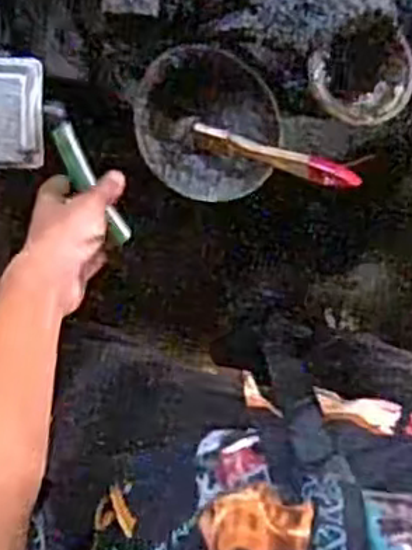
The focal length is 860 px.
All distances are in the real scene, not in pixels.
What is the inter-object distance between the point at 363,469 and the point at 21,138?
1.191ft

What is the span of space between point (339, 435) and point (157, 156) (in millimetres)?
300

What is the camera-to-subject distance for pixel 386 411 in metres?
0.532

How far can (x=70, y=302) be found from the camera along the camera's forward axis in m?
0.595

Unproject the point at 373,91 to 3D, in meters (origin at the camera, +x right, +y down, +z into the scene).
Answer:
(0.132, -0.144, 0.662)

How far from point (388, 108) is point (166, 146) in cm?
18.0

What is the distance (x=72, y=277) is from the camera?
588 mm

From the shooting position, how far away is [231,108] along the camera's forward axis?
68.8 centimetres

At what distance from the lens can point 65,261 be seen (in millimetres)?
586

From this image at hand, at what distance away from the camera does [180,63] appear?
67.0 cm

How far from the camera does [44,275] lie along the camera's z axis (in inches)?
22.33

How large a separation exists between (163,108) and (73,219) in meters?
0.132

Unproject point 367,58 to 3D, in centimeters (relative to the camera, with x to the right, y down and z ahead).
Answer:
(12.7, -17.0, 65.9)

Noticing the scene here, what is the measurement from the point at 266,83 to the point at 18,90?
0.190 meters

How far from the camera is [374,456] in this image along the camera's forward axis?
1.534 feet

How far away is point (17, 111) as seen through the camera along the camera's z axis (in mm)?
645

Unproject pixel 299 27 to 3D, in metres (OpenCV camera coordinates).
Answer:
(0.068, -0.182, 0.614)

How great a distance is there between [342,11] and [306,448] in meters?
0.312
